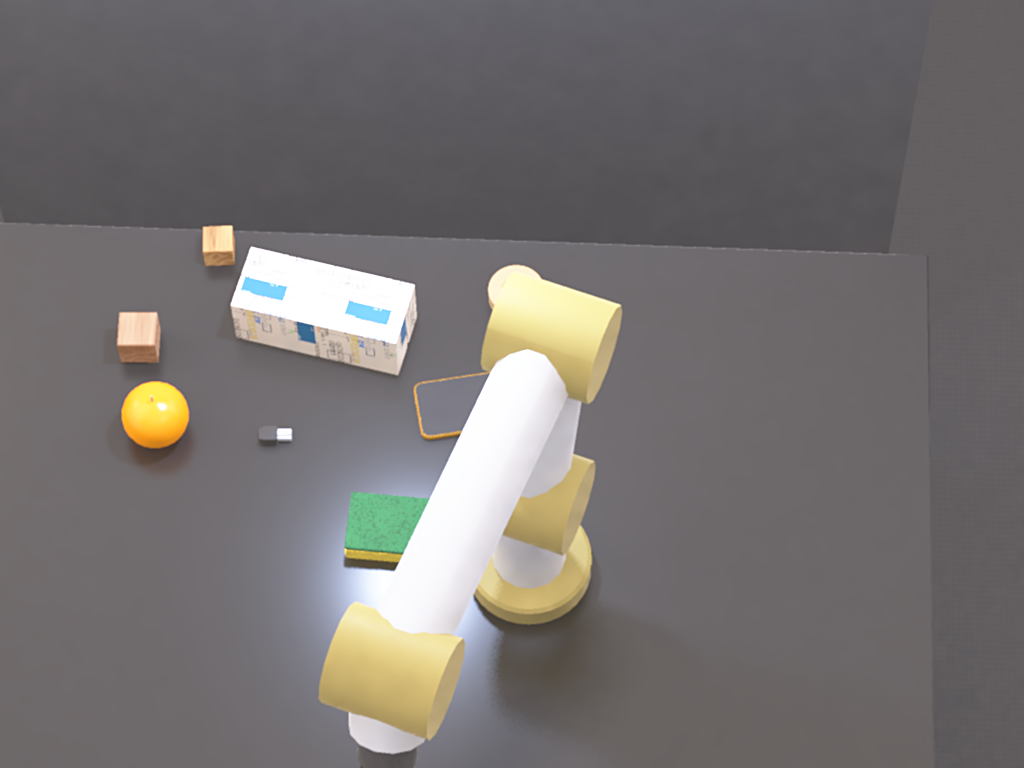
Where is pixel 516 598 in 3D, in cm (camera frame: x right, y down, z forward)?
(0.5, 22.9, 369.1)

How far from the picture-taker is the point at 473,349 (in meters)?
3.871

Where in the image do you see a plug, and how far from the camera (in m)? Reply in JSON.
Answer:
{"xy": [273, 435], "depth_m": 3.809}

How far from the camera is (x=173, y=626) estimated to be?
3717 millimetres

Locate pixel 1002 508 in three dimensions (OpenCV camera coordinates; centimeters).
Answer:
(68.1, 17.3, 480.9)

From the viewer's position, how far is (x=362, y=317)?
3.805m

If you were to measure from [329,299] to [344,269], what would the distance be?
0.135 ft

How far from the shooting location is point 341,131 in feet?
14.484

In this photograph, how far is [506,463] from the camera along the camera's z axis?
3.340 meters

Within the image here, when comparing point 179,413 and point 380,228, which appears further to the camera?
point 380,228

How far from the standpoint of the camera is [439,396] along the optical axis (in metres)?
3.835

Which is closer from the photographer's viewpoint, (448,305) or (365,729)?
(365,729)

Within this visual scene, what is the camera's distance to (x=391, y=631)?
3283mm

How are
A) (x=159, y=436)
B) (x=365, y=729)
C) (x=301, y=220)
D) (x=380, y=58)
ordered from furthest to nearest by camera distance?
(x=301, y=220), (x=380, y=58), (x=159, y=436), (x=365, y=729)

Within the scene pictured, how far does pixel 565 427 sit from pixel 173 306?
0.630 metres

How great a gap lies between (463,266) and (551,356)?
0.572m

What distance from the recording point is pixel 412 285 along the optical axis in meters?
3.823

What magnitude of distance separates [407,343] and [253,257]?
0.197 m
